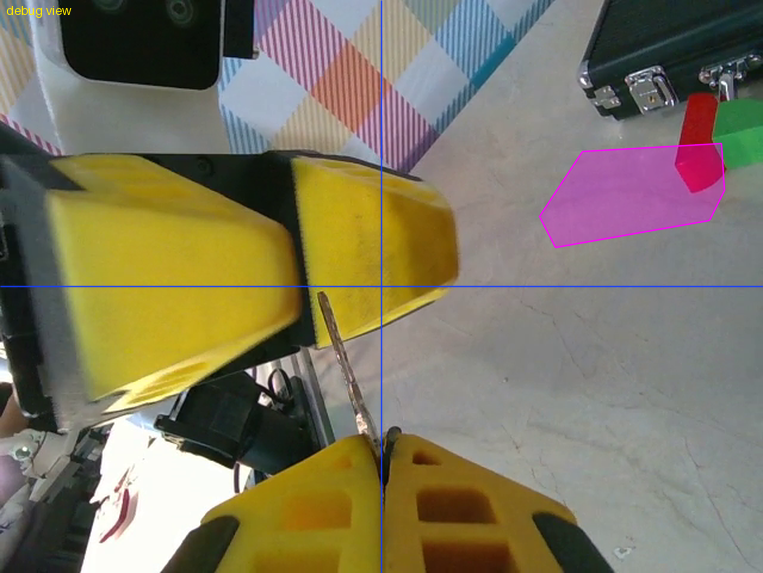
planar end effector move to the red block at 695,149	20.9 cm to the right and 1.9 cm up
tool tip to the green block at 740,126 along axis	23.9 cm
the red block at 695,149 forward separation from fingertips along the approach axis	24.9 cm
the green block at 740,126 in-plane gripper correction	22.5 cm to the right and 3.5 cm up
